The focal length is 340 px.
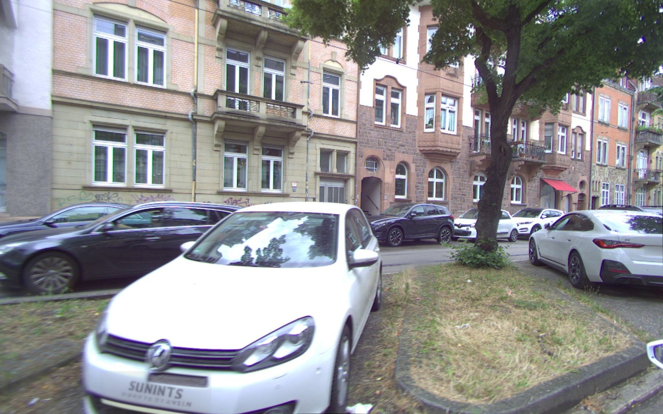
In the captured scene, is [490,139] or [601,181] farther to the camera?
[601,181]

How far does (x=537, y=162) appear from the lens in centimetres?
2388

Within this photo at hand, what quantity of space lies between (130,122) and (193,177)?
2801 mm

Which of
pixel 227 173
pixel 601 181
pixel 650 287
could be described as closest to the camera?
pixel 650 287

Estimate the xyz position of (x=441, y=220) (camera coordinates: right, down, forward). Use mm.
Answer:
(4521, 448, 14252)

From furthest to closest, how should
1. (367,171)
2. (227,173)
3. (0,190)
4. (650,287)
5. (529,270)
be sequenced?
(367,171), (227,173), (0,190), (529,270), (650,287)

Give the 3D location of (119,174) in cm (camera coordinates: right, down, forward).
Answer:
(-789, -123, 1254)

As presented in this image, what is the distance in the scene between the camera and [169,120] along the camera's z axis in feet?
42.6

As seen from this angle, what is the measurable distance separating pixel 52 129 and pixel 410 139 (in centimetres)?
1573

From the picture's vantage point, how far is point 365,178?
19.4 meters

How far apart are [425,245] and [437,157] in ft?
29.3

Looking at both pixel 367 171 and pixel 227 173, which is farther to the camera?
pixel 367 171

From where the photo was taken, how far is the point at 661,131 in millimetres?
36668

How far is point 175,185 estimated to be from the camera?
43.2ft

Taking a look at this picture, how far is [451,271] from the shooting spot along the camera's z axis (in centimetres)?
661

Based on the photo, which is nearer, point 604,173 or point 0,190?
point 0,190

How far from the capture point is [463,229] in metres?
15.2

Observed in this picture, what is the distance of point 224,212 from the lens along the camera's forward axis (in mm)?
3599

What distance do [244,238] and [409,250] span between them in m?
8.06

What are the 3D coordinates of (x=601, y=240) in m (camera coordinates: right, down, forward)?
(4.55, 0.50, 5.79)

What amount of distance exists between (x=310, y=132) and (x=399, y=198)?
20.5 feet

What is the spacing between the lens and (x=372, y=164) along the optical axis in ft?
59.3

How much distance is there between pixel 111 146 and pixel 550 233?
1423 cm
